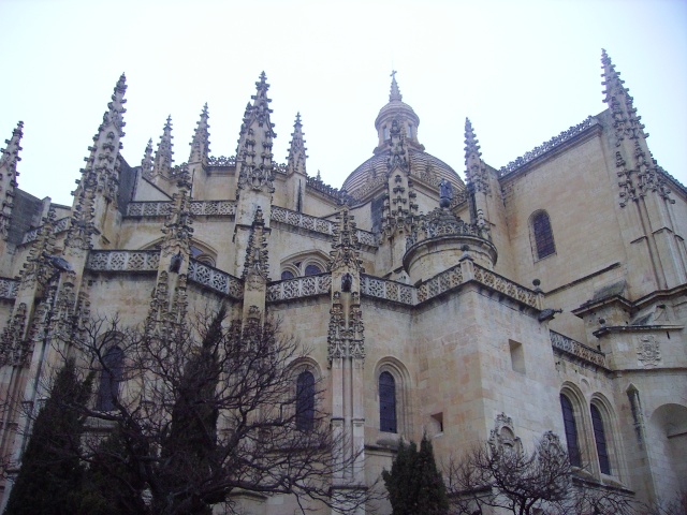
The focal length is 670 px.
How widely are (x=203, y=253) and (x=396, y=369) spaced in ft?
35.0

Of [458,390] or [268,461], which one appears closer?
[268,461]

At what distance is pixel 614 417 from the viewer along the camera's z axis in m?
24.3

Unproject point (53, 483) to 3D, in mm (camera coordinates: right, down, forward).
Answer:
(-6136, 4775, 14242)

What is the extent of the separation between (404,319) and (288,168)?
55.2ft

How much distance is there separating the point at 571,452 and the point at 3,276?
21.3 meters

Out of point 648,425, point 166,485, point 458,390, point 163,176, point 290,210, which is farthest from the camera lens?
point 163,176

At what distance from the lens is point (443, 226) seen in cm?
2397

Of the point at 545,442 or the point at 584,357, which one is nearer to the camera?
the point at 545,442

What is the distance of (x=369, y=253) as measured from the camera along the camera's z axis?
29.7m

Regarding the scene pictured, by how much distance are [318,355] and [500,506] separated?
6960mm

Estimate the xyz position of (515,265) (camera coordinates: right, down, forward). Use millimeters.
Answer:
(8563, 400, 33500)

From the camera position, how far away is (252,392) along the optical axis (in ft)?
59.3

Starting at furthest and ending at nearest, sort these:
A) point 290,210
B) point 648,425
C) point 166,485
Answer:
point 290,210 → point 648,425 → point 166,485

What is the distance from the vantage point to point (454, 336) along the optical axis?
2036 cm

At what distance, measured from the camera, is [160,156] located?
123ft

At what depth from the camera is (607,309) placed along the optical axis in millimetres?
26906

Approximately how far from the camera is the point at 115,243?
26.5 metres

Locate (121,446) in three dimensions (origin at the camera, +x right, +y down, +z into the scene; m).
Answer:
(-4.56, 3.90, 13.87)

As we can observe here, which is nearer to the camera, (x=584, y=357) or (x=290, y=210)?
(x=584, y=357)

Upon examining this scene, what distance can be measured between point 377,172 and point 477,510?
3087 centimetres

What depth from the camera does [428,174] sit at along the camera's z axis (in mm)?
43812

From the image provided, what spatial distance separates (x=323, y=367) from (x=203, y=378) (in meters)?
7.43
